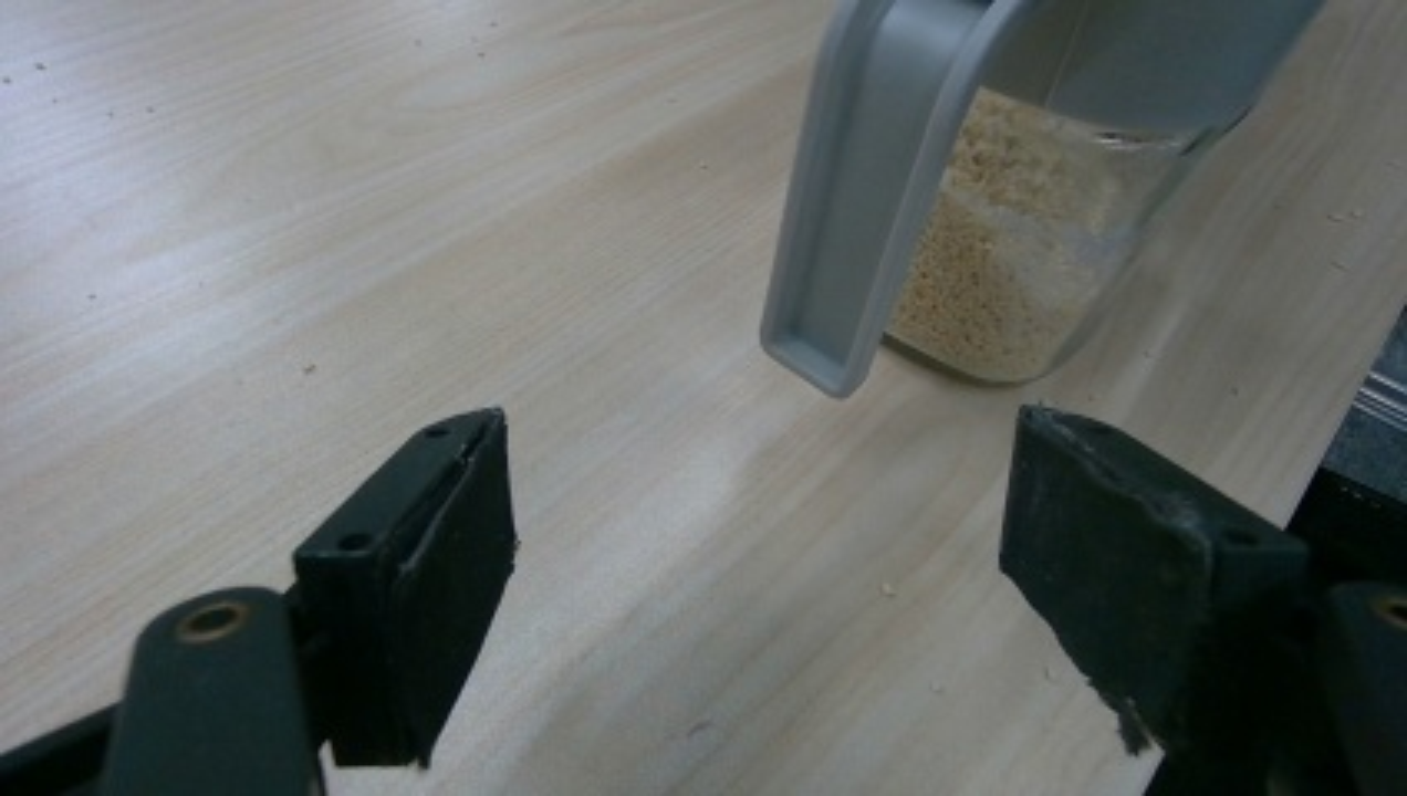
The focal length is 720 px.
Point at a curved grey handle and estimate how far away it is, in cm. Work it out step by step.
Pixel: (907, 48)
Edge pixels: (801, 137), (934, 198)
Apparent span = √((934 − 801)² + (198 − 137)²) = 146 px
Physical span ≈ 2.2 cm
Depth = focal length × physical span / apparent span = 720 × 2.2 / 146 = 10.8 cm
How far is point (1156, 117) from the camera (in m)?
0.111
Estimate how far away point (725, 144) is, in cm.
22.8
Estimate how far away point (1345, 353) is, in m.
0.185
